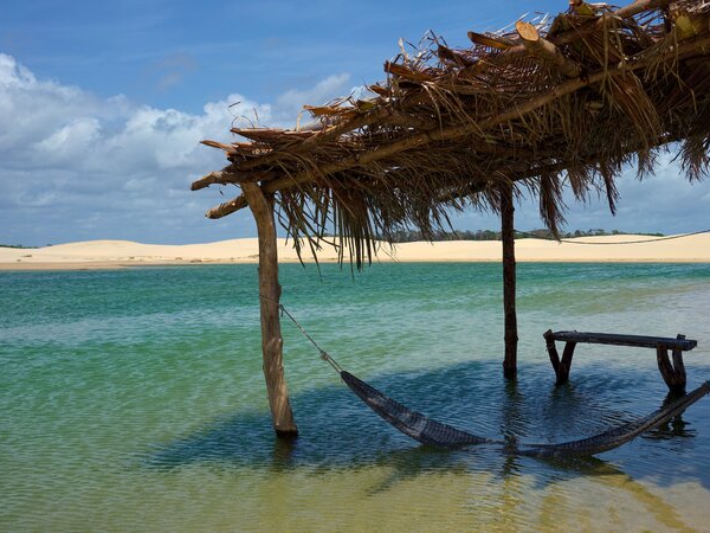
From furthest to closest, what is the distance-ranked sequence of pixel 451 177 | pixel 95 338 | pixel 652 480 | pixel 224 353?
pixel 95 338 > pixel 224 353 > pixel 451 177 > pixel 652 480

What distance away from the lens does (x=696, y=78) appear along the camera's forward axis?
474cm

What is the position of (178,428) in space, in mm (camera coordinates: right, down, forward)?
(-1613, 1477, 6620)

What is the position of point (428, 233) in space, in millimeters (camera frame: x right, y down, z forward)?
(725, -319, 6956)

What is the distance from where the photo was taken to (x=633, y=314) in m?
14.0

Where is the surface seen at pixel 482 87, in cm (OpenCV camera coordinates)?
(83, -116, 459)

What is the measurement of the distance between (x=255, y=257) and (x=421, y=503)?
51.7 meters

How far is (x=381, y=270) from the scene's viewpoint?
3810 centimetres

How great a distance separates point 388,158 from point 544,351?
5.39m

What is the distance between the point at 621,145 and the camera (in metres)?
5.83

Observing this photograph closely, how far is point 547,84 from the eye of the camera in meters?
4.53

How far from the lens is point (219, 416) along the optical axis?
7.01 metres

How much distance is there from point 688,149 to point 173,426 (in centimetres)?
517

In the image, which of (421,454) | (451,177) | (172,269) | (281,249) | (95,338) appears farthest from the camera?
(281,249)

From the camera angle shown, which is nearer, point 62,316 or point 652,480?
point 652,480

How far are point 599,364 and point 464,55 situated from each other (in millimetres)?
5564

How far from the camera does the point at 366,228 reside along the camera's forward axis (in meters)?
6.53

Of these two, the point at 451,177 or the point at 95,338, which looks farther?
the point at 95,338

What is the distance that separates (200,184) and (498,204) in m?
3.19

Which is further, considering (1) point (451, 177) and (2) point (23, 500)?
(1) point (451, 177)

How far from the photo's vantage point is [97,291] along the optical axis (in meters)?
24.4

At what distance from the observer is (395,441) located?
5.90 metres

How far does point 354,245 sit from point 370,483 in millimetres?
2338
